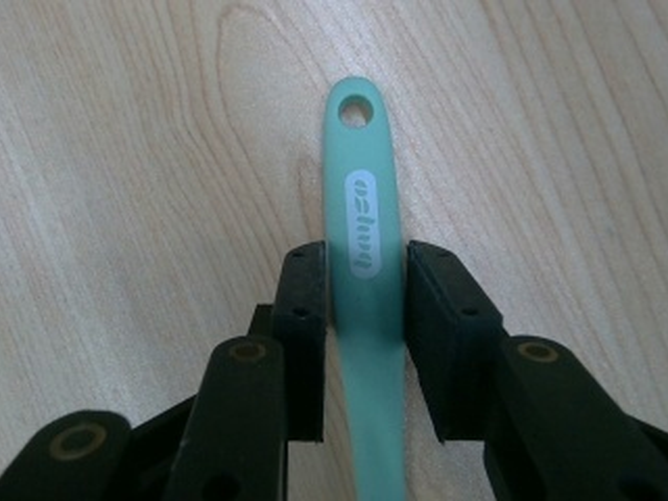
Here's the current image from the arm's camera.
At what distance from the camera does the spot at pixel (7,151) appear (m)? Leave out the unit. 0.112
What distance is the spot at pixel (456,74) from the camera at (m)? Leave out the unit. 0.111
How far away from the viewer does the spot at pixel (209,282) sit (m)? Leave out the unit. 0.112
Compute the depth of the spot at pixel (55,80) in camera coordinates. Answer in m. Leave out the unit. 0.112
